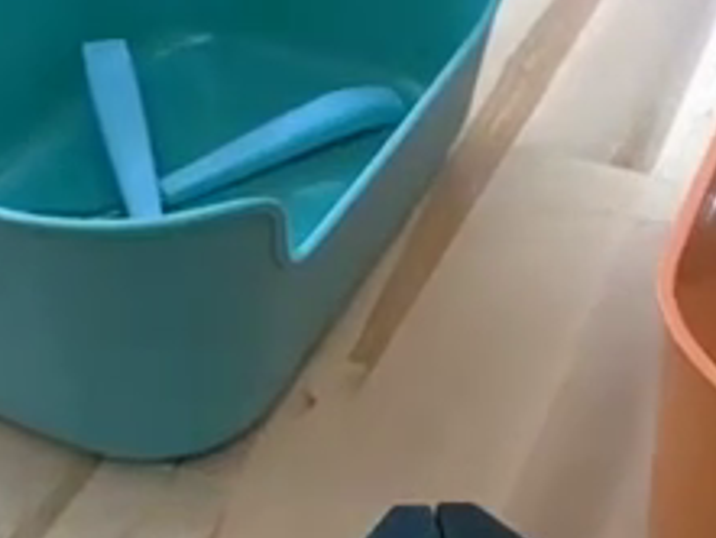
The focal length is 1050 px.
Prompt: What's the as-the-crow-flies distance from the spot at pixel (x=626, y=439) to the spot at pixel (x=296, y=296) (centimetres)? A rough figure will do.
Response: 9 centimetres

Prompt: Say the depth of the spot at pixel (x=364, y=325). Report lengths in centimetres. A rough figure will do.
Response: 27 centimetres

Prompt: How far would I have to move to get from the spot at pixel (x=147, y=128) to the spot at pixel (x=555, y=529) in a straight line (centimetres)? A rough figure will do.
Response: 17 centimetres

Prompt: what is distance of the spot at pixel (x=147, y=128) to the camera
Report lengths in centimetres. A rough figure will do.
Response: 31 centimetres

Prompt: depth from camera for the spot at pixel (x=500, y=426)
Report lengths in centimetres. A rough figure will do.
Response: 25 centimetres

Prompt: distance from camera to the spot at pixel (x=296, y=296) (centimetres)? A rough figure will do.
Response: 22 centimetres

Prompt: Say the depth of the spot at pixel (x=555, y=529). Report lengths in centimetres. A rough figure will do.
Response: 22 centimetres

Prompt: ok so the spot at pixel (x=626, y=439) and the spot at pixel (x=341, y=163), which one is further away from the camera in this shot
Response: the spot at pixel (x=341, y=163)

